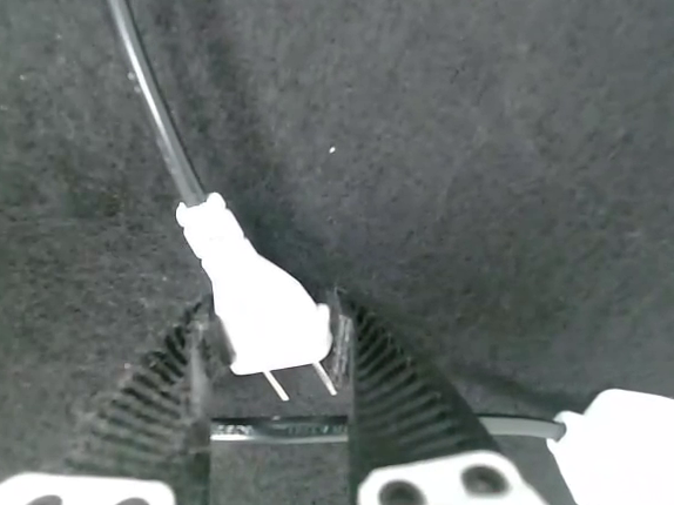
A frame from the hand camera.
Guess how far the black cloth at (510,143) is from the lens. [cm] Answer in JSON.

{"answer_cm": 11.3}

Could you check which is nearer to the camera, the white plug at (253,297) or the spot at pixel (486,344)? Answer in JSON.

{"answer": "white plug at (253,297)"}

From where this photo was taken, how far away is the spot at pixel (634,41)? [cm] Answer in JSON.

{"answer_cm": 10.4}

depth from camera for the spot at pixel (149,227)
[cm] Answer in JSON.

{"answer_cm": 11.8}

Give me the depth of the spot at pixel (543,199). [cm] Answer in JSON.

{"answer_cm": 11.8}

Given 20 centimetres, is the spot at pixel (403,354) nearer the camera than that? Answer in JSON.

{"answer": true}

